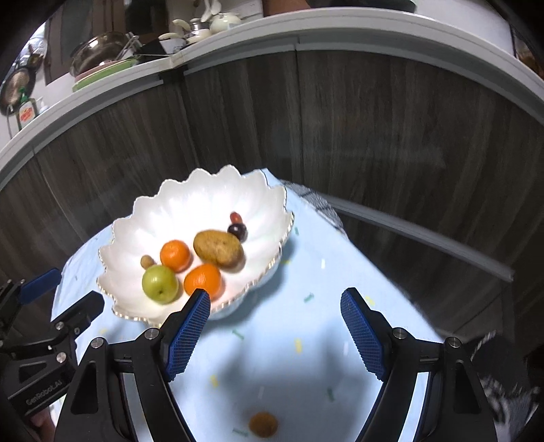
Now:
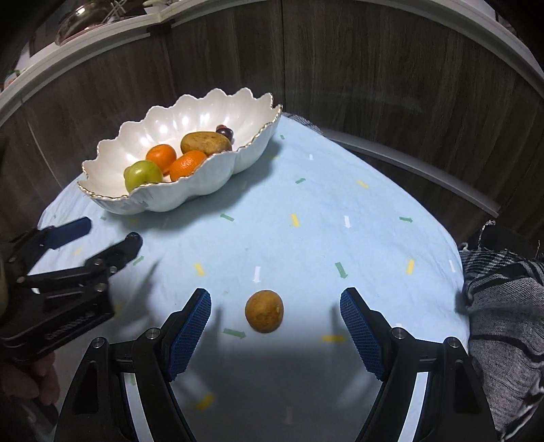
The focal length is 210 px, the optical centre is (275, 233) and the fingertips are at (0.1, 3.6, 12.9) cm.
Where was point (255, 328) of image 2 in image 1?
[257, 435]
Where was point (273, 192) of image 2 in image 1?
[281, 310]
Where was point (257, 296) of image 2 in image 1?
[259, 417]
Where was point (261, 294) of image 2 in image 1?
[261, 417]
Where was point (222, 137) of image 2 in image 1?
[234, 241]
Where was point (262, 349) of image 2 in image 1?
out of view
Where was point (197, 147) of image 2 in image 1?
[209, 255]
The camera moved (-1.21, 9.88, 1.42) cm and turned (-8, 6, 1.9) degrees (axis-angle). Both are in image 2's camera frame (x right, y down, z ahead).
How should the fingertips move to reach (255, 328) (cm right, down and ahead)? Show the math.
Match in image 1: (257, 435)
Lens distortion: too large to triangulate
Estimated depth ≈ 13.0 cm
Right of the camera ≈ -1.3 cm
Down from the camera ≈ 6.4 cm
Offset = (right, down, depth) − fingertips = (-1.3, 6.4, 13.0) − (0.1, 3.6, 12.9) = (-1.4, 2.8, 0.1) cm
Between the fingers? no
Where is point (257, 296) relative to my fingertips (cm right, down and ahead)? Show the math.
Match in image 1: (259, 417)
Lens distortion: too large to triangulate
Estimated depth ≈ 13.3 cm
Right of the camera = (x − centre x) × depth ÷ focal length = (257 − 275) × 13.3 ÷ 210 = -1.1 cm
Down from the camera = (y − centre y) × depth ÷ focal length = (296 − 233) × 13.3 ÷ 210 = 4.0 cm
Offset = (right, down, depth) − fingertips = (-1.1, 4.0, 13.3) − (0.1, 3.6, 12.9) = (-1.2, 0.4, 0.4) cm
Between the fingers? yes
